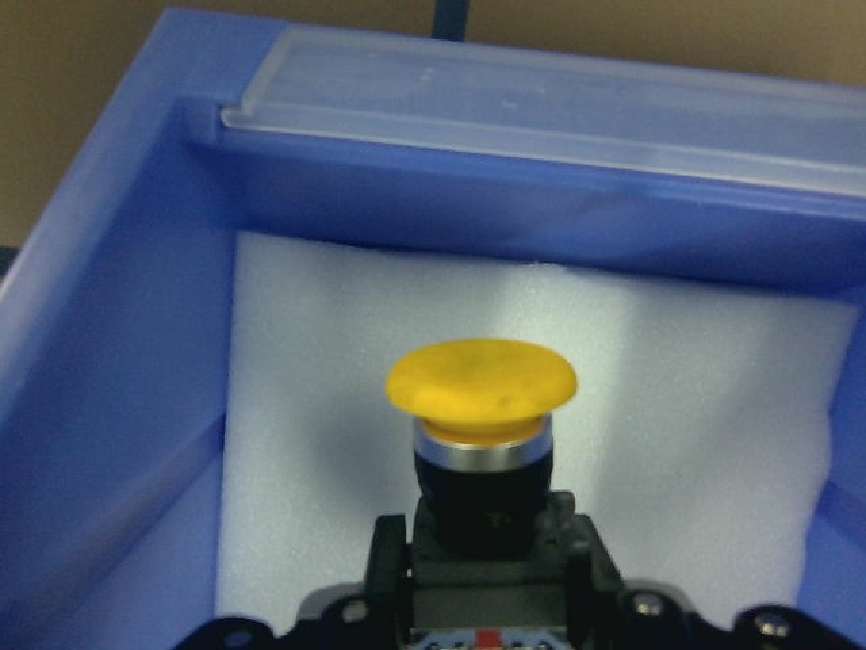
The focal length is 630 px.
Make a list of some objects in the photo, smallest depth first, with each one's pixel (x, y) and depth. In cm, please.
1. blue plastic bin: [115, 310], 11.9 cm
2. white foam sheet: [694, 438], 18.6 cm

